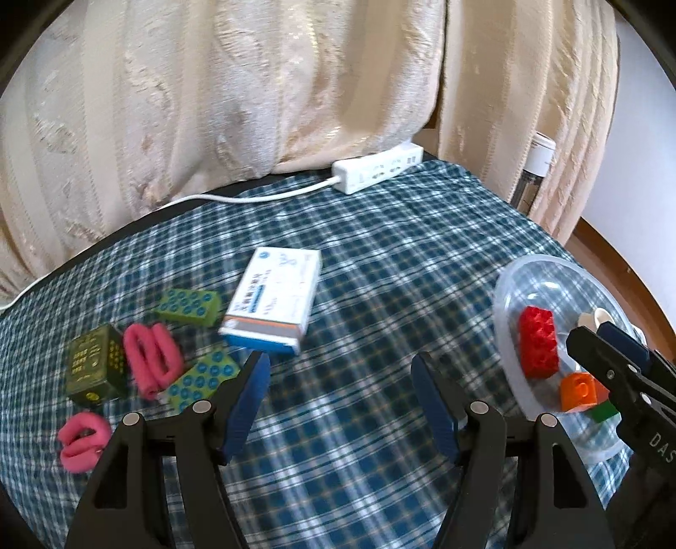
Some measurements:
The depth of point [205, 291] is 0.236 m.
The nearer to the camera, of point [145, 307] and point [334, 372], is point [334, 372].
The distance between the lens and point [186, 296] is 0.213 m.
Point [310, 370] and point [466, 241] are 0.232 m apart.
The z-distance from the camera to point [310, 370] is 0.184 m.
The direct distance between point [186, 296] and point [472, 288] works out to 0.274 m.
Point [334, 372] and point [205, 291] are 0.152 m apart.
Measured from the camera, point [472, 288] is 0.233 m away.
